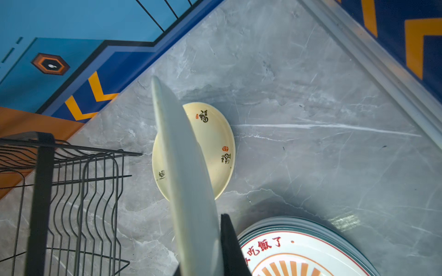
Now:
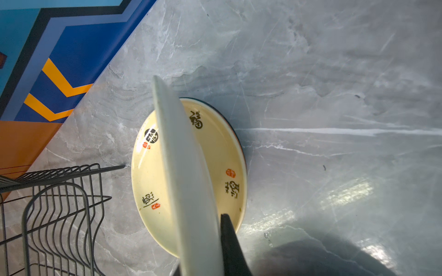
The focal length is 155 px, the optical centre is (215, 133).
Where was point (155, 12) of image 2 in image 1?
[178, 48]
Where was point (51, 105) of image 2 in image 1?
[83, 107]
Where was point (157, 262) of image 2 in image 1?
[162, 231]
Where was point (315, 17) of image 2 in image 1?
[278, 61]
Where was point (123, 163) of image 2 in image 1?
[141, 152]
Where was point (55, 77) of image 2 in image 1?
[94, 85]
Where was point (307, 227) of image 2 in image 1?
[273, 188]
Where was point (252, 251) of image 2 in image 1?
[238, 210]
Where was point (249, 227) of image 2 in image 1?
[236, 192]
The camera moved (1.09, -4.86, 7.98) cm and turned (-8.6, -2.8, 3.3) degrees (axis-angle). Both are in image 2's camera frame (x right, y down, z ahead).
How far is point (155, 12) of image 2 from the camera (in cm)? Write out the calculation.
Same point in image 1: (178, 48)
Lens distortion: small, but non-square pixels can throw off triangulation
Depth ≈ 21.6 cm
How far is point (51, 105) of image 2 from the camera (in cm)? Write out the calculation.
Same point in image 1: (83, 107)
Lens distortion: small
Corrected for the turn = (83, 107) rotated by (8.6, 2.8, -3.3) degrees = (90, 91)
Shift in x = 90 − 51 = 39 px
Pixels from centre = 90 − 215 = -125 px
Depth = (focal length × move right − pixels from centre × move ahead) / shift = (155 × 1.09 − (-125) × 7.98) / 39 = (168.95 − (-997.5)) / 39 = 1166.45 / 39 = 29.9 cm
